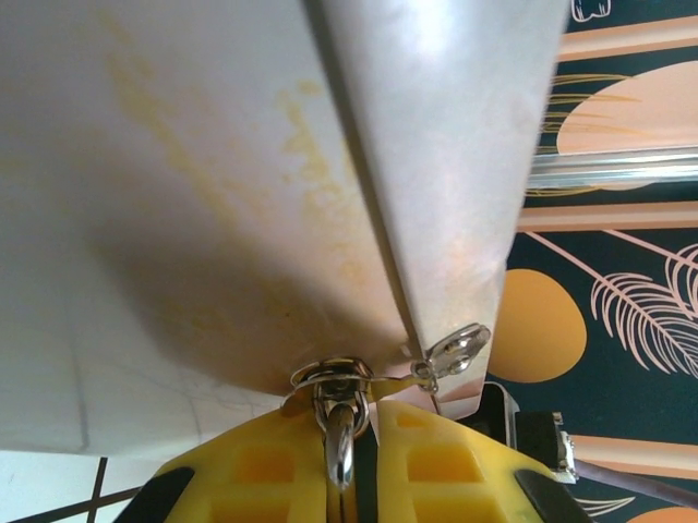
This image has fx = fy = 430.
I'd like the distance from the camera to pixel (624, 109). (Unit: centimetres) 58
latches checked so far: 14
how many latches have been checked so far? 14 latches
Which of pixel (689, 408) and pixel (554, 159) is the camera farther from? pixel (554, 159)
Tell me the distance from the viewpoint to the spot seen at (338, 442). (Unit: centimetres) 6
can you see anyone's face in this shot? no, no face in view
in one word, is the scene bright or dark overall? bright
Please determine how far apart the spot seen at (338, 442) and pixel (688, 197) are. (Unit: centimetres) 81
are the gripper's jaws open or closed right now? they're nearly closed, with just a narrow gap between them.
